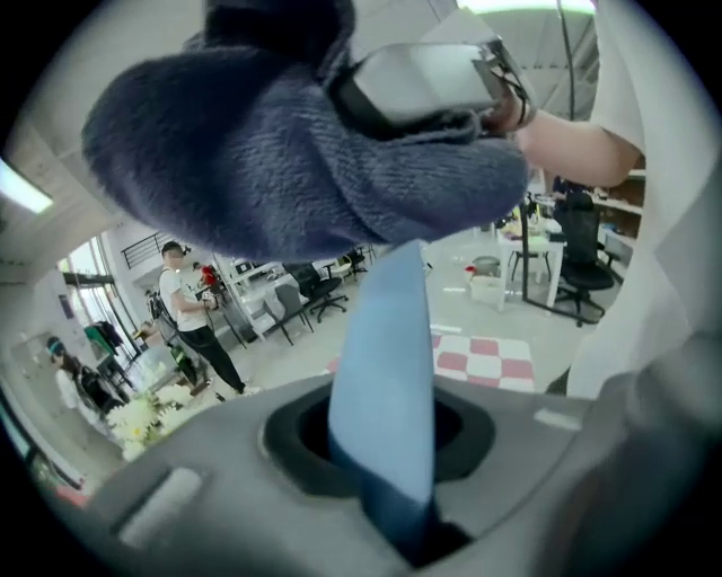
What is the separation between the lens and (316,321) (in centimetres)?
240.7

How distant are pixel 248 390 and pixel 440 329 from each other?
2.169m

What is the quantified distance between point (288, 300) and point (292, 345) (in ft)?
2.040

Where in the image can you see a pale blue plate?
(385,349)

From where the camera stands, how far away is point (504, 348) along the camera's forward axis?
42.4 cm

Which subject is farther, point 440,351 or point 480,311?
point 480,311

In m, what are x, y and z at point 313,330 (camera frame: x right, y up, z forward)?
(-0.775, -0.602, 2.215)

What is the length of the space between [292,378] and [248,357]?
981mm

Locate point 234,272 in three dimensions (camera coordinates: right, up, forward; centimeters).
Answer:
(-198.4, 21.4, 209.7)

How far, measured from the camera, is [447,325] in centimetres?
174.7

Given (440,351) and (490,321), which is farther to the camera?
(490,321)

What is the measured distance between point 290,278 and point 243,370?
141.7 centimetres

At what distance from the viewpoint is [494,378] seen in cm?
36.2

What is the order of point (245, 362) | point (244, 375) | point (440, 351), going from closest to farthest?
point (440, 351) → point (244, 375) → point (245, 362)

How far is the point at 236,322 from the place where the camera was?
225.8 cm

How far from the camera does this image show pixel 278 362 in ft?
5.854

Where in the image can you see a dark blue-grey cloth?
[306, 158]

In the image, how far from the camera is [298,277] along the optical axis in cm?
238.3

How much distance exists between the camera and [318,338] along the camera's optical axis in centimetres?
203.7
